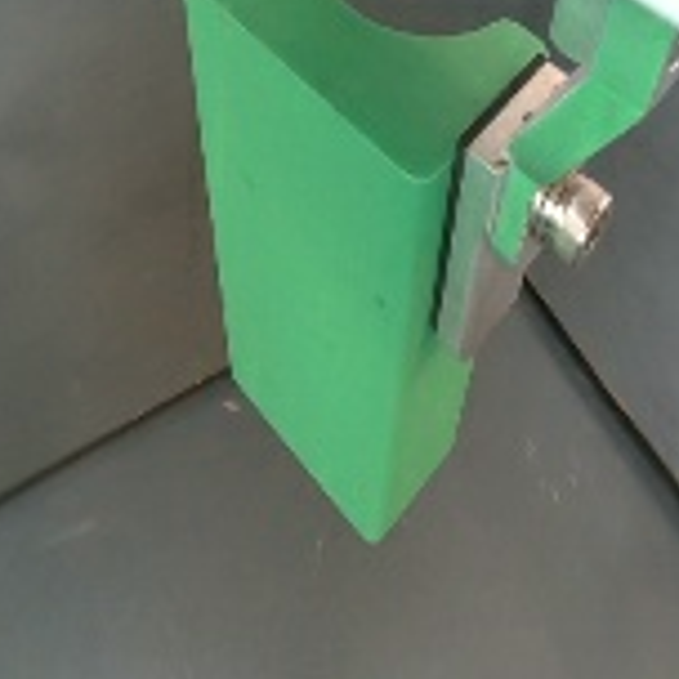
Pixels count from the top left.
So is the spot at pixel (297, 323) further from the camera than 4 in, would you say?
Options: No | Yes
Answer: Yes
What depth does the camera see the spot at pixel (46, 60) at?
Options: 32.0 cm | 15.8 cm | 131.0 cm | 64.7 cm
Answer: 32.0 cm
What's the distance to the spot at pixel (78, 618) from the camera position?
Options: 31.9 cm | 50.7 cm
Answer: 31.9 cm
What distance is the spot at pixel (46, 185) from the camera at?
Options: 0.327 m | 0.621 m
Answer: 0.327 m
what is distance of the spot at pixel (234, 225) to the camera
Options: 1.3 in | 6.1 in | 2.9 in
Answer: 6.1 in
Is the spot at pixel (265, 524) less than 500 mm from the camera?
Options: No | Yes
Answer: Yes
